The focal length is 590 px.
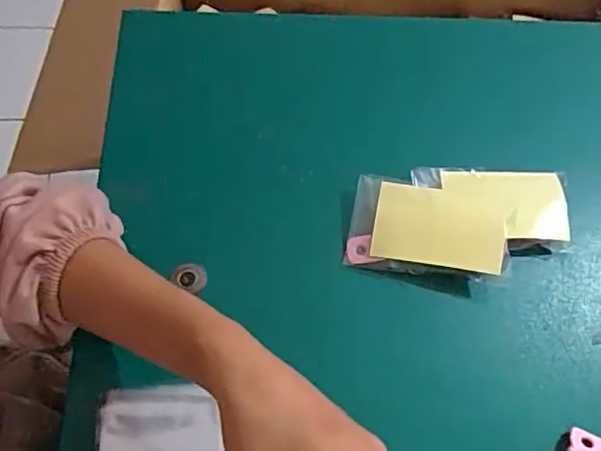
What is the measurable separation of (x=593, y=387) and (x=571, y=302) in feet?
0.20

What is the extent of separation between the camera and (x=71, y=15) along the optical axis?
32.89 inches

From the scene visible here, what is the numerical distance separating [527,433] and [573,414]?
36 mm

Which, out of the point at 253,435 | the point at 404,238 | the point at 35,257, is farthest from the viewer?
the point at 404,238

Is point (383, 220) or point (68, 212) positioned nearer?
point (68, 212)

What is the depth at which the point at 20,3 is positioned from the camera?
1.59 meters

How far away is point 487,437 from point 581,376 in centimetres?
8.0

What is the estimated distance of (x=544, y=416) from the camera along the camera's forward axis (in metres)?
0.39

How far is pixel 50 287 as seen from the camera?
336 millimetres

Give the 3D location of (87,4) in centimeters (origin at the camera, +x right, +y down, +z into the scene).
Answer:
(-29.3, -30.4, 82.5)

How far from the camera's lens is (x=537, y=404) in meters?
0.39

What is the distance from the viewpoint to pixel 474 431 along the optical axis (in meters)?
0.38

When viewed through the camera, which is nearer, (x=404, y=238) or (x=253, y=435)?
(x=253, y=435)

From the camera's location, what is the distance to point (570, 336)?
16.06 inches

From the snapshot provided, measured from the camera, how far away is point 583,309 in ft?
1.36

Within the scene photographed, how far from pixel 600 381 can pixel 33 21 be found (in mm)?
1623

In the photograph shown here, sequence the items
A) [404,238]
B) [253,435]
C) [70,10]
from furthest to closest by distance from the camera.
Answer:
[70,10]
[404,238]
[253,435]

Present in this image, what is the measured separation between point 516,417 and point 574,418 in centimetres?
3.9

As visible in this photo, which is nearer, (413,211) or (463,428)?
(463,428)

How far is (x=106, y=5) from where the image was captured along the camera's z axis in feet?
2.70

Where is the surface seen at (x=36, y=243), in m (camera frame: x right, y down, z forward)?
(-0.144, 0.010, 0.329)

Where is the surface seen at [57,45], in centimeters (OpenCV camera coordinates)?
(-34.8, -25.7, 86.0)

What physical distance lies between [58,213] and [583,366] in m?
0.35
